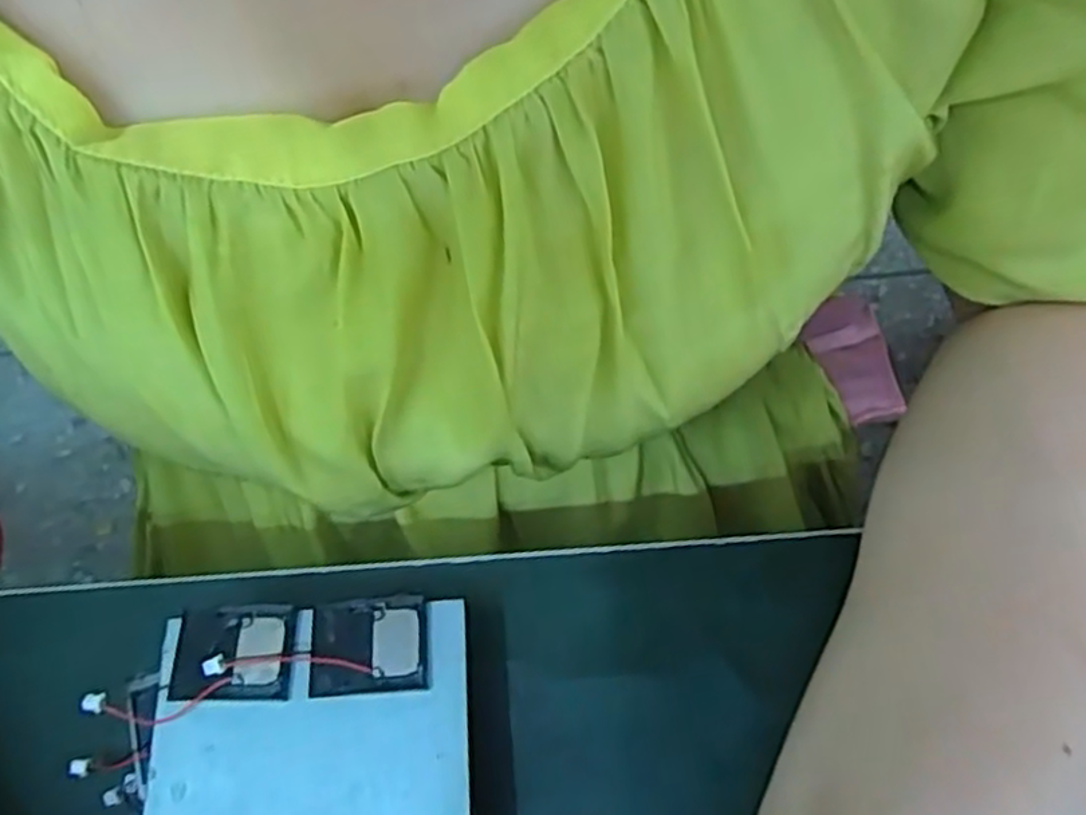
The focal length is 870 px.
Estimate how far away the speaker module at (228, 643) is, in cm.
22.6
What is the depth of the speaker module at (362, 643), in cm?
22.7
